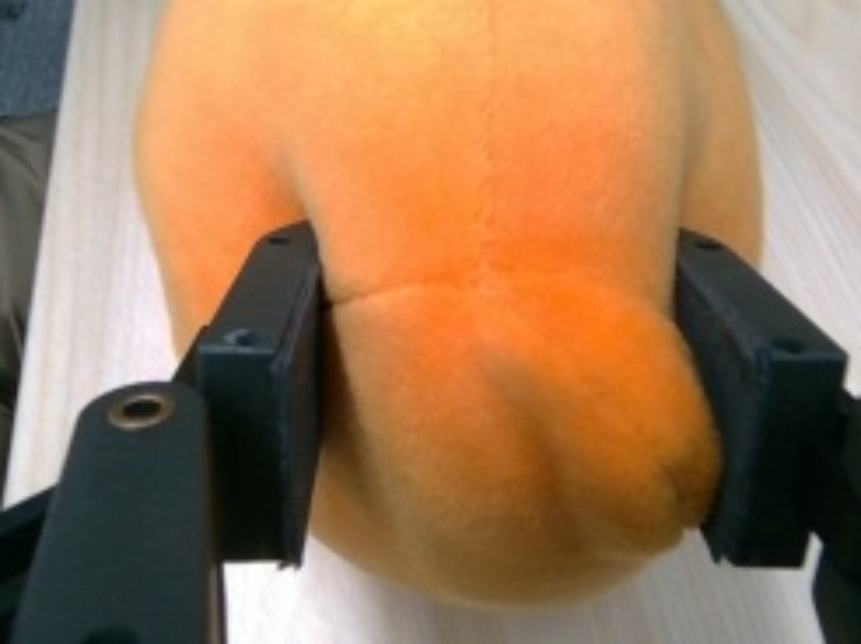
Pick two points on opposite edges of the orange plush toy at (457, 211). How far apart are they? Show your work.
Actual size: about 7.2 cm
Endpoints: (139, 148), (675, 255)
Size in pixels = sqrt((675 - 139)^2 + (255 - 148)^2) = 547 px
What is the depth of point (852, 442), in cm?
6.7
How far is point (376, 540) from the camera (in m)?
0.09
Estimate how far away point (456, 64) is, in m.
0.08
